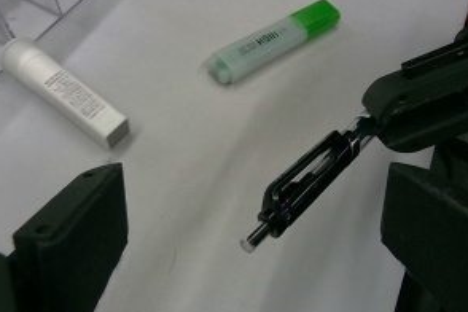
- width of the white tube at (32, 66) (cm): 2.0
